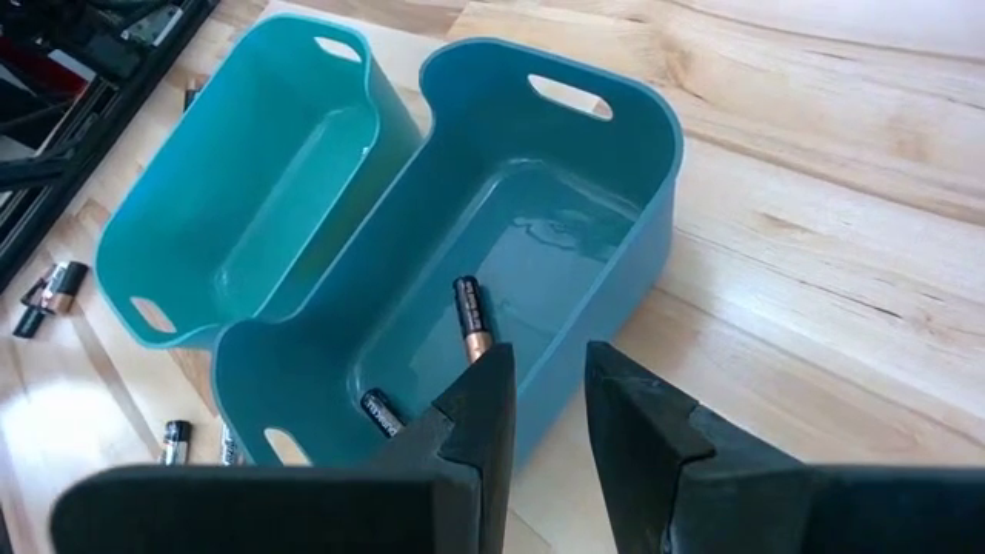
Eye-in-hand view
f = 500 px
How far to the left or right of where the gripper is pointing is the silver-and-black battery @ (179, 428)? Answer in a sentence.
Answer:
The horizontal offset in the image from the tool tip to the silver-and-black battery @ (179, 428) is 0.220 metres left.
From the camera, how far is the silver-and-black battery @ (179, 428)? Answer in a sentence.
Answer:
Measured from the camera, the silver-and-black battery @ (179, 428) is 0.326 metres away.
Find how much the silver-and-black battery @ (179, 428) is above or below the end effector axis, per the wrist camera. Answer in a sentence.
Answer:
In the gripper frame, the silver-and-black battery @ (179, 428)'s up/down displacement from the approach line is 0.150 metres down.
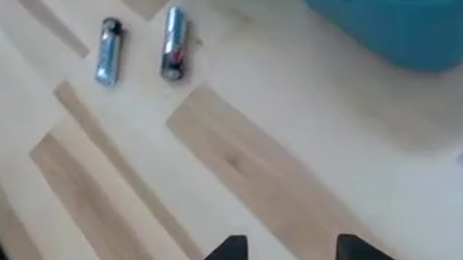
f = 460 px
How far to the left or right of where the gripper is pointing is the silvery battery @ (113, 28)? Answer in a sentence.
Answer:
The horizontal offset in the image from the tool tip to the silvery battery @ (113, 28) is 0.104 metres left.
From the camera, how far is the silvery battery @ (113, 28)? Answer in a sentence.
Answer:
Measured from the camera, the silvery battery @ (113, 28) is 0.332 metres away.
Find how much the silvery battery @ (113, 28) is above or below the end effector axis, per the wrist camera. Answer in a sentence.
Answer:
In the gripper frame, the silvery battery @ (113, 28)'s up/down displacement from the approach line is 0.042 metres up.
